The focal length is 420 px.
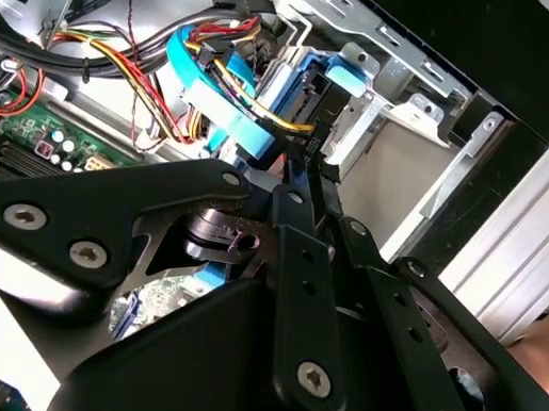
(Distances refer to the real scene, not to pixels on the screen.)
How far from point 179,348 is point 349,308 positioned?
4.6cm

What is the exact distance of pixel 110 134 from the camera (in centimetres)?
32.3

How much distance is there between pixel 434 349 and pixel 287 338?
3.5 centimetres

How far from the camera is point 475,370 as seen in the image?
0.098 meters

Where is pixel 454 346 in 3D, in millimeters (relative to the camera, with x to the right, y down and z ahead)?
(45, 35, 105)

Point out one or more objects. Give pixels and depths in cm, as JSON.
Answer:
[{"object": "blue carrier", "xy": [253, 140], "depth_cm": 12.9}]

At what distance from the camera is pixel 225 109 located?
132 mm

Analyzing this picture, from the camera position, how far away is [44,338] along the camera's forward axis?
65 mm

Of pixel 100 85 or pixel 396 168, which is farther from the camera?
pixel 100 85

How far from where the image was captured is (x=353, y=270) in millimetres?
109

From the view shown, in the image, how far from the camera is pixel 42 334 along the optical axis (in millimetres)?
65

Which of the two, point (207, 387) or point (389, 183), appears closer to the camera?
point (207, 387)

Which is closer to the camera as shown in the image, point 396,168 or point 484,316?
point 396,168

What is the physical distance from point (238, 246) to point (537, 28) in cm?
14.1

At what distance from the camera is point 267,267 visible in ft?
0.300

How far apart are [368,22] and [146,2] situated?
0.659ft

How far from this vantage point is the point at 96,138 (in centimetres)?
31.8

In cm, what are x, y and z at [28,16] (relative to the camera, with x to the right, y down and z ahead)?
(-14.4, -11.1, 24.4)
